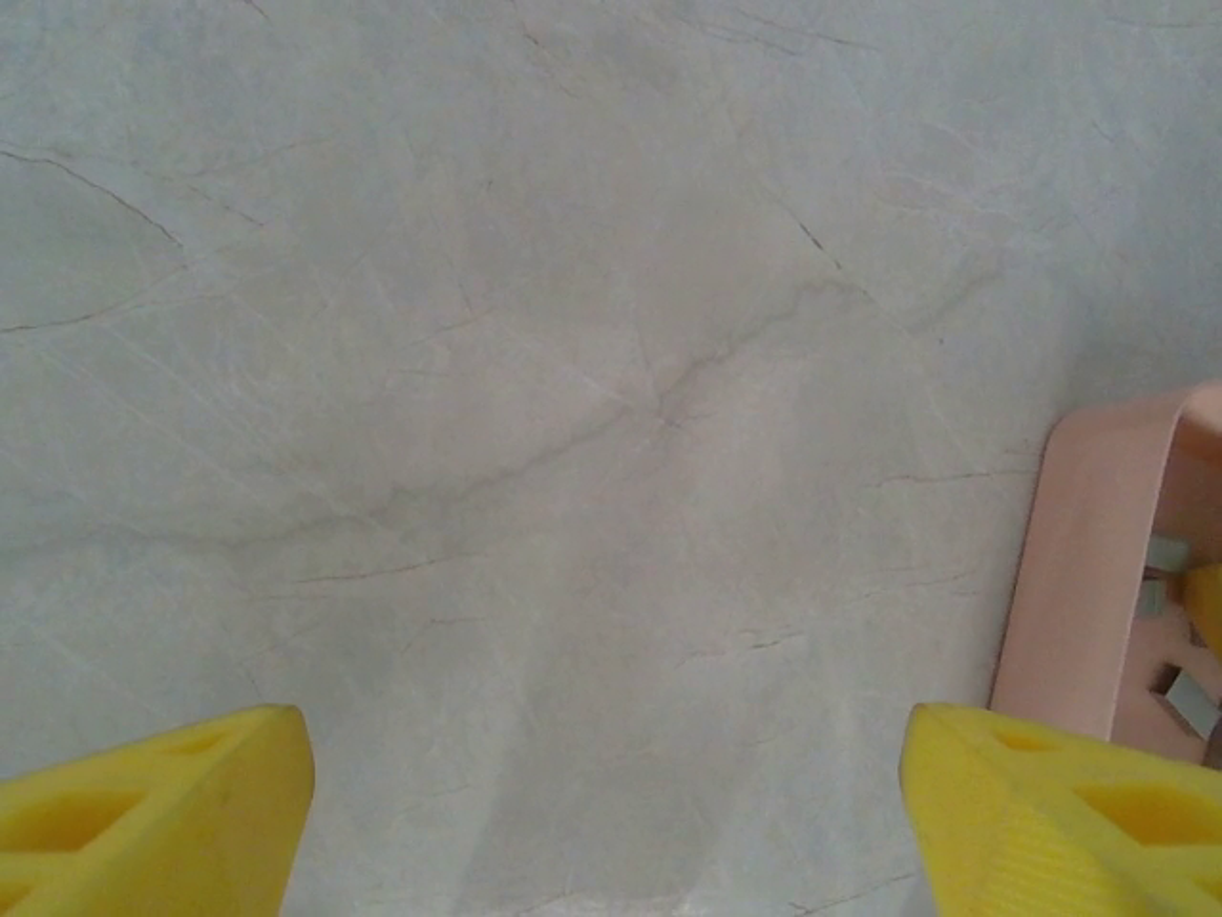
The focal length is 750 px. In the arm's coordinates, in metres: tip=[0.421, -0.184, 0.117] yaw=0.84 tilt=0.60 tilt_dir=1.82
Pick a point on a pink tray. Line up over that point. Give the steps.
Pink tray: at (1131, 472)
Spot straight below the gripper: (465, 618)
Error right in the picture ~ 0.175 m
Error up in the picture ~ 0.034 m
Picture right, in the arm's axes = (cos(yaw), sin(yaw)) = (cos(0.84), sin(0.84)) = (0.667, 0.745)
Picture up, in the arm's axes = (-sin(yaw), cos(yaw)) = (-0.745, 0.667)
Move = error right * picture right + error up * picture up = 0.175 * (0.667, 0.745) + 0.034 * (-0.745, 0.667) = (0.091, 0.153) m
New position = tip + move = (0.421, -0.184) + (0.091, 0.153) = (0.512, -0.031) m
Distance to move = sqrt(0.091**2 + 0.153**2) = 0.178 m
Lined up before the move (within 0.02 m)? 0.178 >= 0.02, so no
